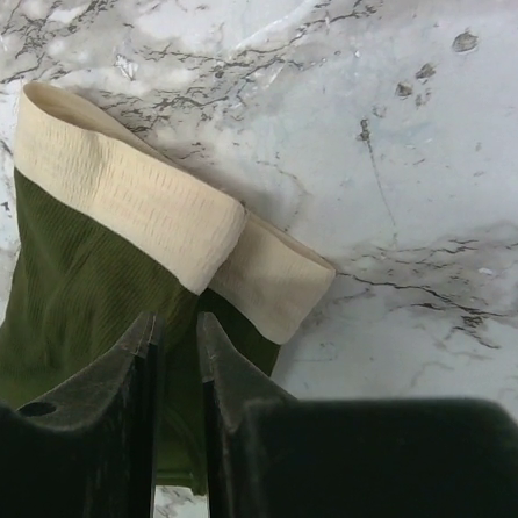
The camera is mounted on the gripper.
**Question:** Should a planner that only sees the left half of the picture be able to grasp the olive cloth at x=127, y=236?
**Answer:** yes

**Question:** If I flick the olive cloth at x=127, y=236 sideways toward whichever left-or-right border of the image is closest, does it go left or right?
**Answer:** left

